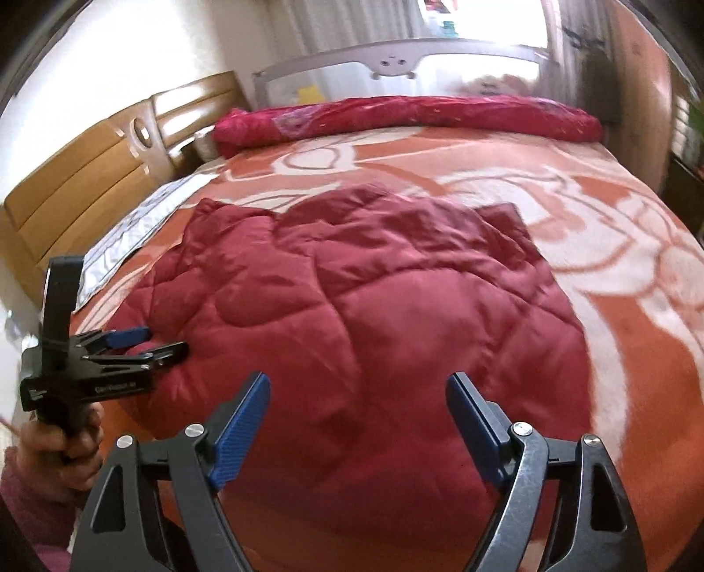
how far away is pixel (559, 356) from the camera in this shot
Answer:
5 inches
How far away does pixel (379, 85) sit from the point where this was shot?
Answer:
48 inches
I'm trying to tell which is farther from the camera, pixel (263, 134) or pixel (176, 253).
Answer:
Pixel (263, 134)
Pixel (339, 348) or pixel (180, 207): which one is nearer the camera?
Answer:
Pixel (339, 348)
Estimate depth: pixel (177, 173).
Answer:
41 inches
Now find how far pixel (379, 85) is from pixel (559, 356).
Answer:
67 inches
